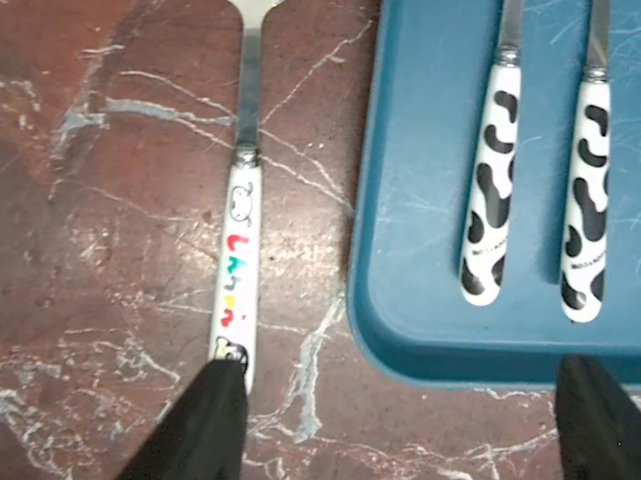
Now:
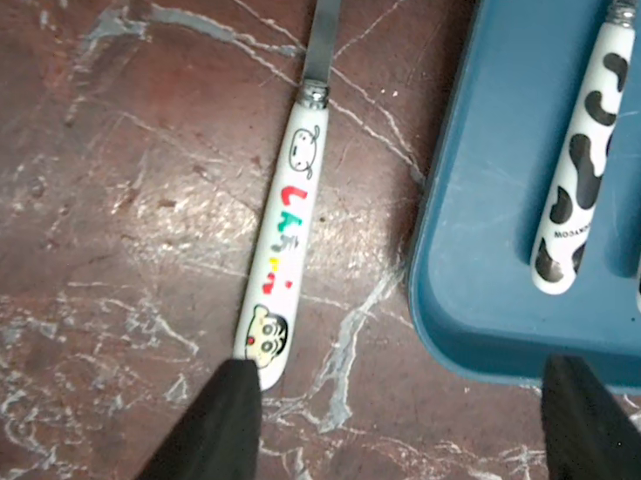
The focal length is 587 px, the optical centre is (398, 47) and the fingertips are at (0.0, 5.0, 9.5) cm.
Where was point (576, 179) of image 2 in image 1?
[484, 202]
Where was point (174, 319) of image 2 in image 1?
[156, 354]
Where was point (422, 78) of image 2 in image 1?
[343, 129]
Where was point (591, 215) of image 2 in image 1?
[506, 232]
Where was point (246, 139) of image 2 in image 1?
[197, 198]
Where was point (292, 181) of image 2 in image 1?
[235, 230]
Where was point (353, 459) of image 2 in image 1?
[328, 465]
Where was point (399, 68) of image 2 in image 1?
[322, 123]
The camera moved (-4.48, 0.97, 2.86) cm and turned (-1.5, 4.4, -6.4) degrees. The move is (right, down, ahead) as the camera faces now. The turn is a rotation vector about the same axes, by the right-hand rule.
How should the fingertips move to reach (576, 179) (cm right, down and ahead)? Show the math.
Same point in image 1: (484, 202)
Lens distortion: small
Corrected for the turn = (484, 202) rotated by (1.5, -4.4, 6.4) degrees = (421, 191)
Disparity in x = 421 - 576 = -155 px
Pixels from centre = 421 - 398 = 23 px
Depth = (focal length * move right - pixels from centre * move ahead) / disparity = (587 * (-4.48) - 23 * 2.86) / (-155) = (-2629.76 - 65.78) / (-155) = -2695.54 / (-155) = 17.4 cm
Right of the camera: about 5.3 cm
Down from the camera: about 3.7 cm
Offset = (right, down, depth) - fingertips = (5.3, 3.7, 17.4) - (0.0, 5.0, 9.5) = (5.3, -1.3, 7.9) cm
Between the fingers? no
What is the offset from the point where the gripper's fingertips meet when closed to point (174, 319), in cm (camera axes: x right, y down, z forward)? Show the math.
Same point in image 1: (156, 354)
Lens distortion: small
Corrected for the turn = (156, 354) rotated by (1.5, -4.4, 6.4) degrees = (72, 314)
Disparity in x = 72 - 174 = -102 px
Pixels from centre = 72 - 398 = -326 px
Depth = (focal length * move right - pixels from centre * move ahead) / disparity = (587 * (-4.48) - (-326) * 2.86) / (-102) = (-2629.76 - (-932.36)) / (-102) = -1697.4 / (-102) = 16.6 cm
Right of the camera: about -6.4 cm
Down from the camera: about 7.3 cm
Offset = (right, down, depth) - fingertips = (-6.4, 7.3, 16.6) - (0.0, 5.0, 9.5) = (-6.4, 2.3, 7.1) cm
Between the fingers? no
